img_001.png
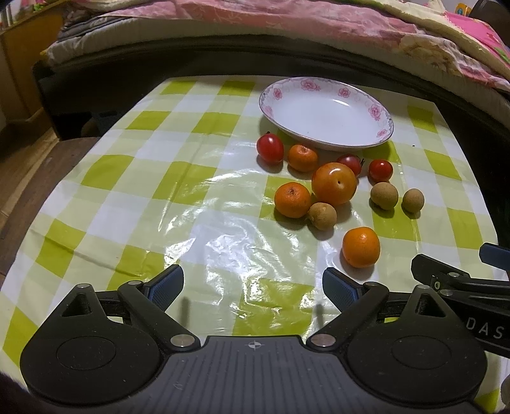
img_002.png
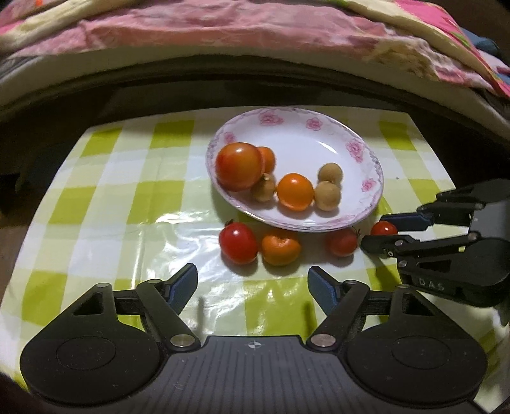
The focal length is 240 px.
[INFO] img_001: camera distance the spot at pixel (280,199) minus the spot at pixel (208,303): 37 millimeters
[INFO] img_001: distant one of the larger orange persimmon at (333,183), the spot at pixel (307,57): the spot at pixel (307,57)
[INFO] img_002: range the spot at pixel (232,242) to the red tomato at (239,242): 5 millimeters
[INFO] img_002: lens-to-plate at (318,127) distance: 287 millimeters
